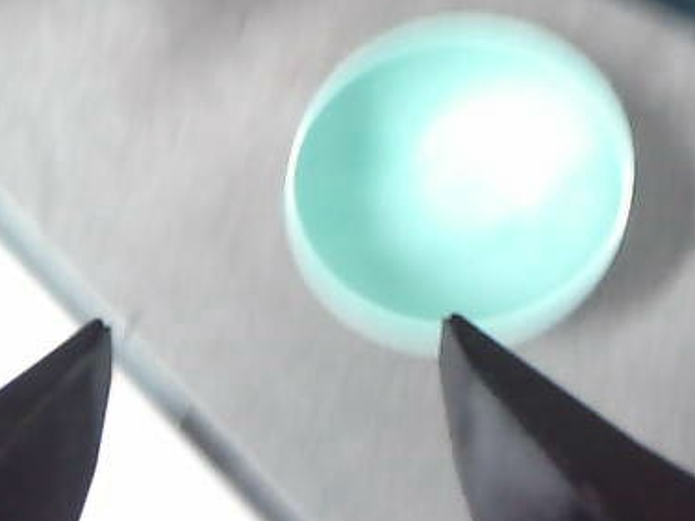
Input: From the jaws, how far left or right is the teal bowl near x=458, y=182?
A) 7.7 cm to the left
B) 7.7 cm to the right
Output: B)
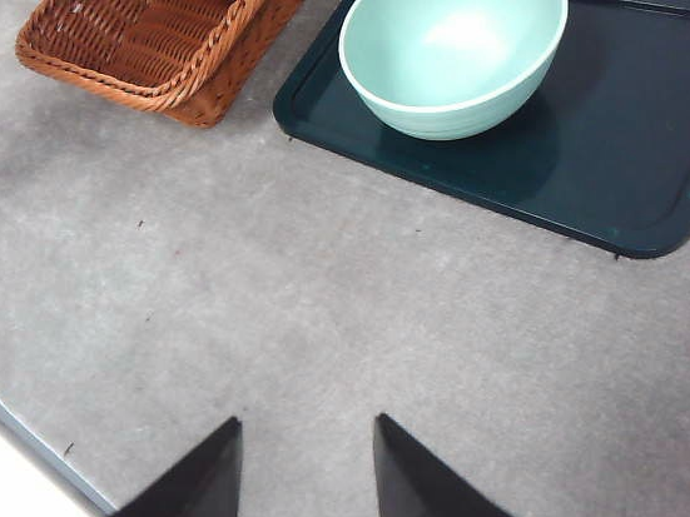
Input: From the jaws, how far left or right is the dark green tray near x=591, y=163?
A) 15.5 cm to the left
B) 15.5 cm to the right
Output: B)
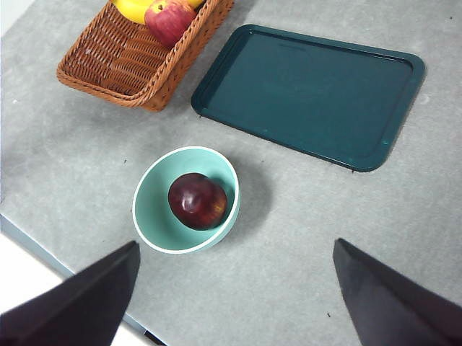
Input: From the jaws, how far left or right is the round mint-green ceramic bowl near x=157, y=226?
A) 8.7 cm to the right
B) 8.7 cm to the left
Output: B)
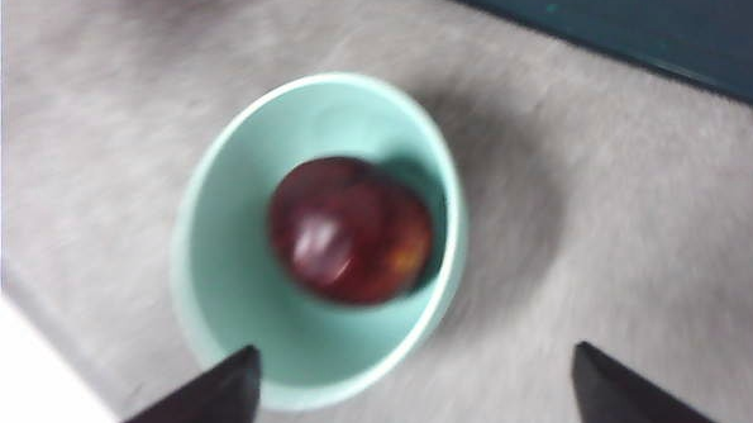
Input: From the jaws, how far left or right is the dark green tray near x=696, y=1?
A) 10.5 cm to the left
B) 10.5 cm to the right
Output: B)
